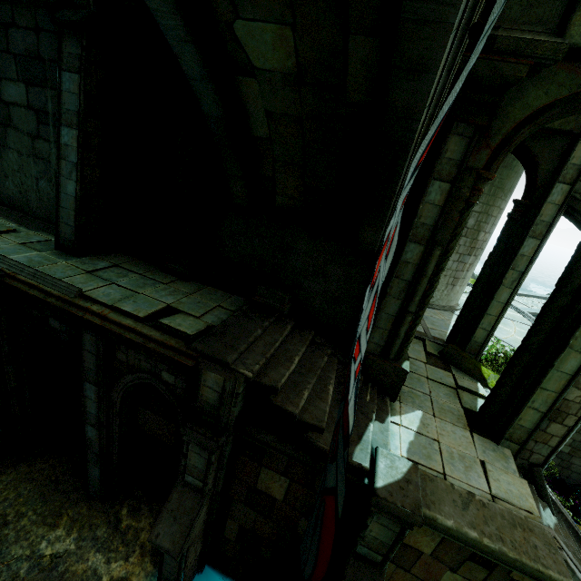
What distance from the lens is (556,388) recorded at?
579 centimetres

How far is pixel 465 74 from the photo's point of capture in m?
1.22

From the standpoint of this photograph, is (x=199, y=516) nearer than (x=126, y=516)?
Yes

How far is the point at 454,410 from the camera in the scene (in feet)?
23.6

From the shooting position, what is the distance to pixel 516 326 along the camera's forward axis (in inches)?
580

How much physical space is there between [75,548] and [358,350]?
28.7ft

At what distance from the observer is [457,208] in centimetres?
549

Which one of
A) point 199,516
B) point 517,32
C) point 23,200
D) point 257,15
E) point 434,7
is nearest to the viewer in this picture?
point 434,7

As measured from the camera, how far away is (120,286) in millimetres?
6863

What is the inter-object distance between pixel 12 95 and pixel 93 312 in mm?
7417

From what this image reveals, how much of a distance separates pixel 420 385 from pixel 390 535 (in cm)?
398

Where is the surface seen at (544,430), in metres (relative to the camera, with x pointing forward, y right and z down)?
(6.14, 5.36, 2.96)

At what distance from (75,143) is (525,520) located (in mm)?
11856

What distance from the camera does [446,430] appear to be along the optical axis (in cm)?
648

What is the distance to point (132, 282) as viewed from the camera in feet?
23.4

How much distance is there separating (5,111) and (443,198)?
11890 mm

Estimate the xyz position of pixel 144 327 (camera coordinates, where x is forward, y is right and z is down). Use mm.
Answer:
(5586, -2802, 707)

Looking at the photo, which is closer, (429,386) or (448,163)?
(448,163)

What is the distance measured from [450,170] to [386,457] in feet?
17.4

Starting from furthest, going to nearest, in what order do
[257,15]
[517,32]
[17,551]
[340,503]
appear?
[17,551] → [517,32] → [257,15] → [340,503]

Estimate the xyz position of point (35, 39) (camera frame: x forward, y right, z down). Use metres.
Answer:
(7.32, -6.42, -6.33)

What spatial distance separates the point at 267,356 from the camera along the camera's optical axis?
5629 millimetres

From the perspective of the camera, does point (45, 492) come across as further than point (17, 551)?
Yes
